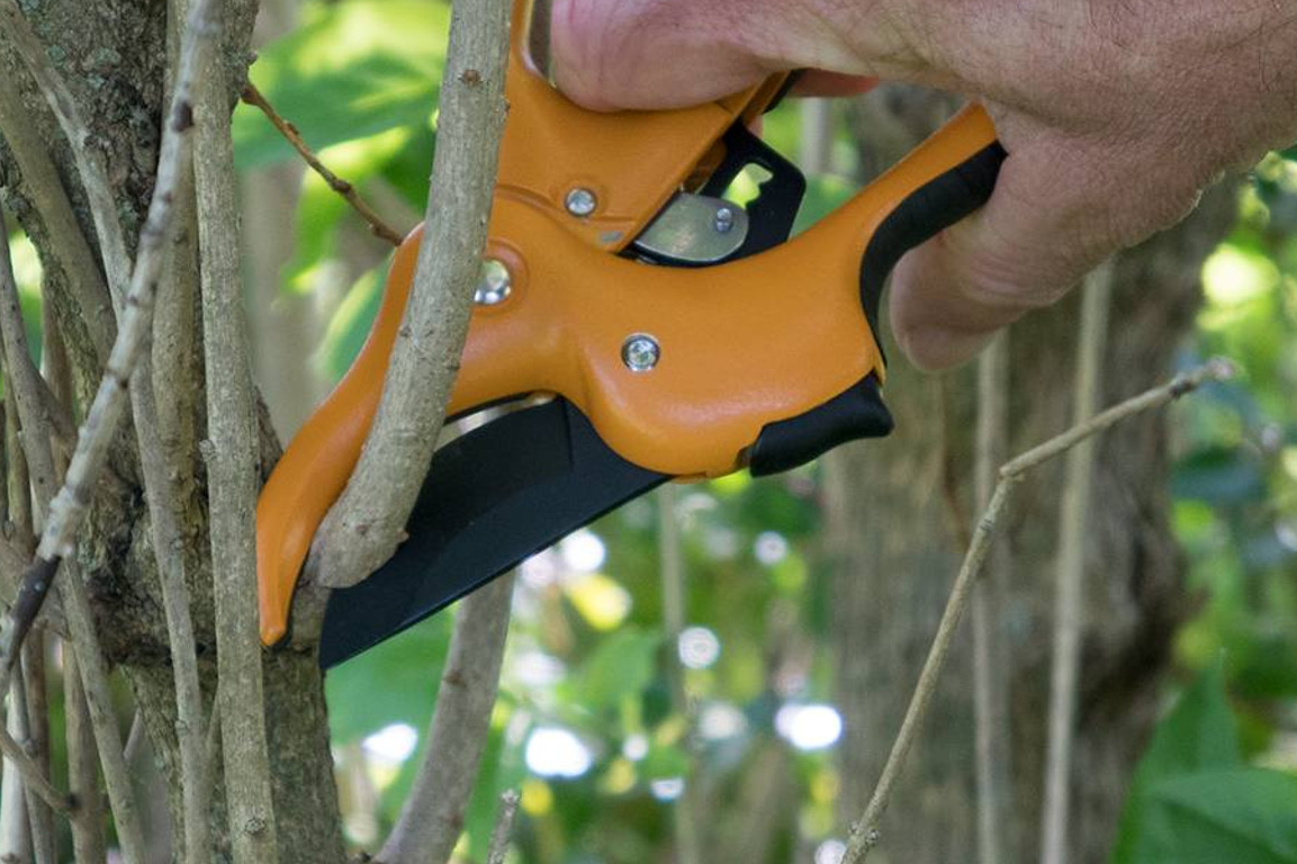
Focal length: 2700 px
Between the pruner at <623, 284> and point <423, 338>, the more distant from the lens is the pruner at <623, 284>.
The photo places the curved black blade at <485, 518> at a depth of 17 inches.
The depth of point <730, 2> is 18 inches.
